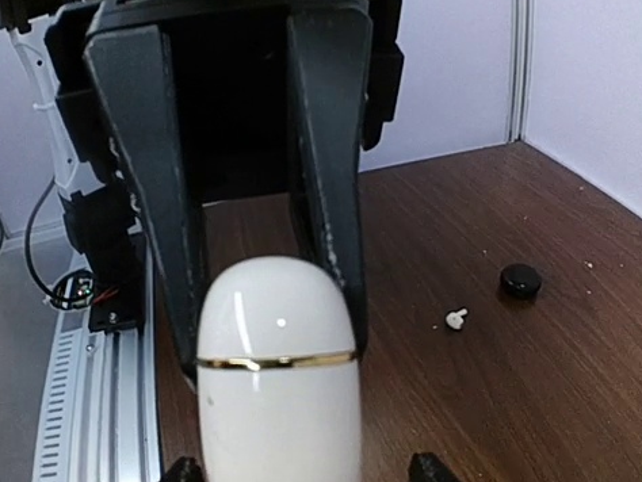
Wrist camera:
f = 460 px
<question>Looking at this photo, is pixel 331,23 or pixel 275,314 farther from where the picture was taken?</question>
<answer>Pixel 331,23 is deeper.</answer>
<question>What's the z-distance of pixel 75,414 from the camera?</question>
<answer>Around 38.5cm.</answer>
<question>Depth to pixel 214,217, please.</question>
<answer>68.1cm or so.</answer>
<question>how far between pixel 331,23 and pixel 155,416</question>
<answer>Around 39.3cm, point to point.</answer>
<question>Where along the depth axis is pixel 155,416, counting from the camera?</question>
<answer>The depth is 38.8cm.</answer>
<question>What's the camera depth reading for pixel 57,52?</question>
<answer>About 10.4cm from the camera.</answer>
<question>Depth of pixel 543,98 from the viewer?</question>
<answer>Pixel 543,98 sits about 78.3cm away.</answer>
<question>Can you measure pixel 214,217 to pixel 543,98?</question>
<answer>Straight line: 64.3cm.</answer>
